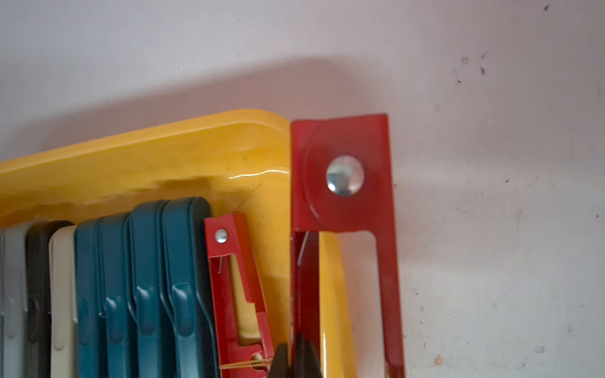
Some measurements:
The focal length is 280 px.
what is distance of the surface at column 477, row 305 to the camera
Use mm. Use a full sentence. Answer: Looking through the camera, the surface at column 477, row 305 is about 192 mm away.
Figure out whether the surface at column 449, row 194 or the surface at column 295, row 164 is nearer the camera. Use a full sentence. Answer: Of the surface at column 295, row 164 and the surface at column 449, row 194, the shallower in depth is the surface at column 295, row 164.
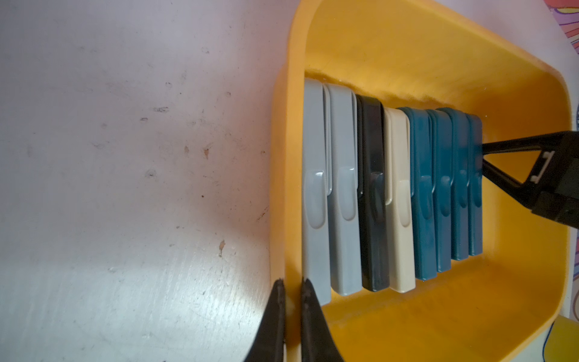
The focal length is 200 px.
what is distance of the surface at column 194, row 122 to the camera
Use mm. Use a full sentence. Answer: Looking through the camera, the surface at column 194, row 122 is about 132 mm away.
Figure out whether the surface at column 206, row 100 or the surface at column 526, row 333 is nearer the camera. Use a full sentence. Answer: Of the surface at column 526, row 333 and the surface at column 206, row 100, the shallower in depth is the surface at column 206, row 100.
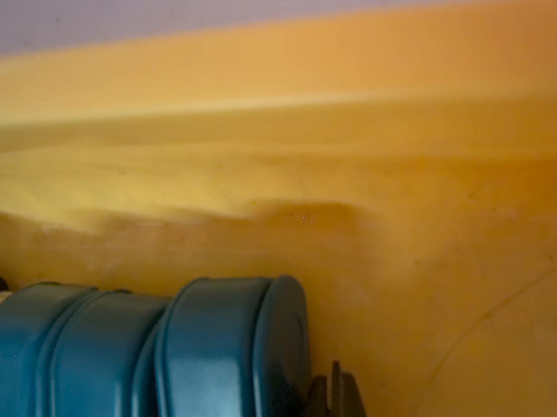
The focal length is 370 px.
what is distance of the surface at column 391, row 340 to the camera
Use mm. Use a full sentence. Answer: Looking through the camera, the surface at column 391, row 340 is about 103 mm away.
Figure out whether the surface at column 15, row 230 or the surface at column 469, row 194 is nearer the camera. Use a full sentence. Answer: Of the surface at column 469, row 194 and the surface at column 15, row 230, the shallower in depth is the surface at column 469, row 194.
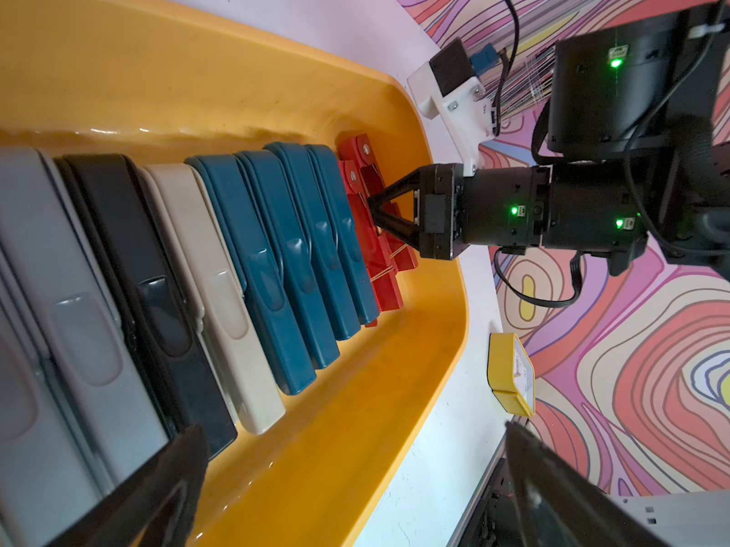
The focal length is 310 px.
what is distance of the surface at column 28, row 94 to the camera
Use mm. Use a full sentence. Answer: Looking through the camera, the surface at column 28, row 94 is about 119 mm away.
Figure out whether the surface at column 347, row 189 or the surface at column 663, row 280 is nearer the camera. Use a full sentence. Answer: Of the surface at column 663, row 280 and the surface at column 347, row 189, the shallower in depth is the surface at column 347, row 189.
